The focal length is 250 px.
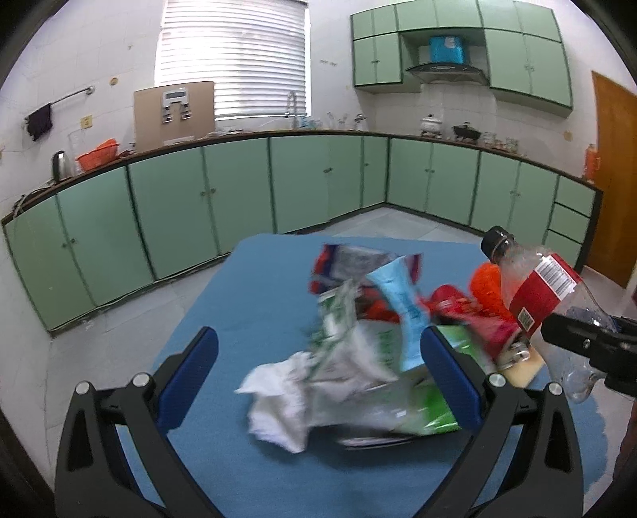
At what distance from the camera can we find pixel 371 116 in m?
2.664

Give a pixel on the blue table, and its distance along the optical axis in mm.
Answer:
[247, 287], 391 mm

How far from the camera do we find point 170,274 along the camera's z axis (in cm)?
127.6

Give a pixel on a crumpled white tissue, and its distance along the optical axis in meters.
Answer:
(279, 395), 0.176 meters

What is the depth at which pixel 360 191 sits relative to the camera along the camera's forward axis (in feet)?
7.153

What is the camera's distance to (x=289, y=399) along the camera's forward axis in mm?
172

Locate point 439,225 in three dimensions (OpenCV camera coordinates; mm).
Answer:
(1107, -340, 2069)

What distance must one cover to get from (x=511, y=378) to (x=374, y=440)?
0.159 metres

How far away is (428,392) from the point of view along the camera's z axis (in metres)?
0.157

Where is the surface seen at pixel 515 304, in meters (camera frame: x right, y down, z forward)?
(0.138, 0.029, 0.130)

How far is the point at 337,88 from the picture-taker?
2180 millimetres

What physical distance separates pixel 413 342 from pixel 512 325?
116 mm

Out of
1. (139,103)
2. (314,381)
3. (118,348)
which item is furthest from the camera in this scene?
(139,103)

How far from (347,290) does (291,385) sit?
10.3 centimetres

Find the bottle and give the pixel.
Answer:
[546,303]

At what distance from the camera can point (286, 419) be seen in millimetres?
160

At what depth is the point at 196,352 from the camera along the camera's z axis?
8.5cm

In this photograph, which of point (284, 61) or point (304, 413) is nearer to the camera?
point (304, 413)

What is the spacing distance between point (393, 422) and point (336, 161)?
1934mm
